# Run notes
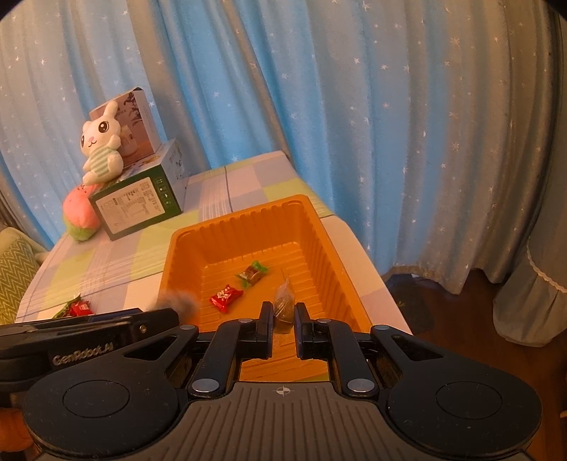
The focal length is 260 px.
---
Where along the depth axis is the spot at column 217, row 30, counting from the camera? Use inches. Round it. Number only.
23

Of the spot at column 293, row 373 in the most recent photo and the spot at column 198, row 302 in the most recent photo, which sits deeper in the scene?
spot at column 198, row 302 in the most recent photo

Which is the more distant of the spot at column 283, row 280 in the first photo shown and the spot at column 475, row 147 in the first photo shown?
spot at column 475, row 147 in the first photo shown

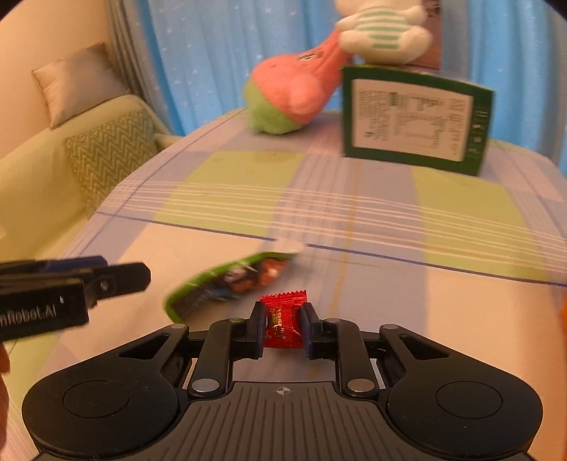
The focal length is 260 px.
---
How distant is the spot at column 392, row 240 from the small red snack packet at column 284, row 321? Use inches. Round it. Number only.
6

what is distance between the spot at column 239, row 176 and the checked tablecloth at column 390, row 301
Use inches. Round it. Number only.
10

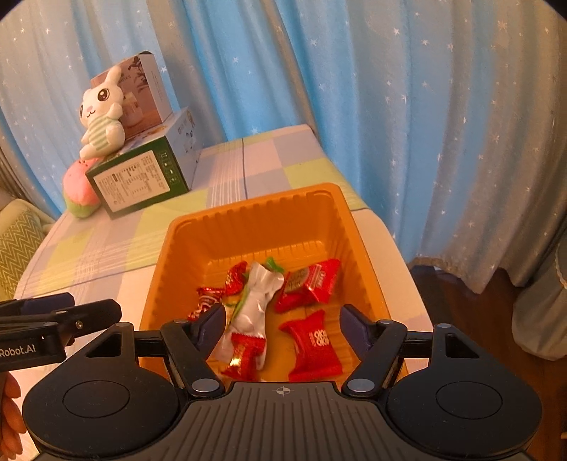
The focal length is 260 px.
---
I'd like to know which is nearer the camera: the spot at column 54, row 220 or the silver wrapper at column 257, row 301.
silver wrapper at column 257, row 301

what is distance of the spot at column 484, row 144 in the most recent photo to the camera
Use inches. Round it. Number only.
24

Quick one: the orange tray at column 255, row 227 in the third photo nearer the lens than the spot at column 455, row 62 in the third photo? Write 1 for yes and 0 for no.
1

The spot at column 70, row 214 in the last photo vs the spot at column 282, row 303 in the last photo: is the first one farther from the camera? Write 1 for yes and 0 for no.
1

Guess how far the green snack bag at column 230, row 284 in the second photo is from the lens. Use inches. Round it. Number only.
7

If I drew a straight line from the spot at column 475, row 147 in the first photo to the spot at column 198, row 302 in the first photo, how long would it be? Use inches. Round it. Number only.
37

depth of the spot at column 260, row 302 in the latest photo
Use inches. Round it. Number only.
10

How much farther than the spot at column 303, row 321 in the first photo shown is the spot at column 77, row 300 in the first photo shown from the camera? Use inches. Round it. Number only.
11

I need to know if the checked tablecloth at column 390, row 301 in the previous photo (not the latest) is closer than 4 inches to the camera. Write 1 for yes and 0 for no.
0

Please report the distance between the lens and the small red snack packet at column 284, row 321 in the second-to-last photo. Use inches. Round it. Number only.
5

